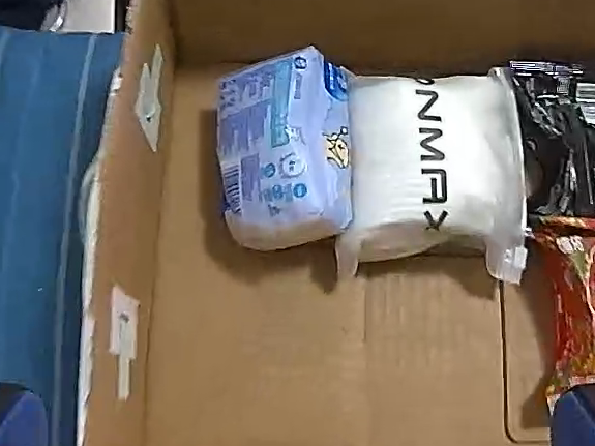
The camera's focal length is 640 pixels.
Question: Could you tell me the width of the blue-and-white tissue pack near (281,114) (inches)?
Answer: Something like 2.7 inches.

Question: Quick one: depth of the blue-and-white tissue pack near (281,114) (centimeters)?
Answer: Approximately 31.3 centimeters.

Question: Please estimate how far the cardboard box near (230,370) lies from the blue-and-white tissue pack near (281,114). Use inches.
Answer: Somewhere around 5.4 inches.

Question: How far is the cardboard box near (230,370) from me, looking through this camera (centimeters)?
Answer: It's 32.9 centimeters away.

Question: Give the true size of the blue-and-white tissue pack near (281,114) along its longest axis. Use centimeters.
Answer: Roughly 9.8 centimeters at its longest.

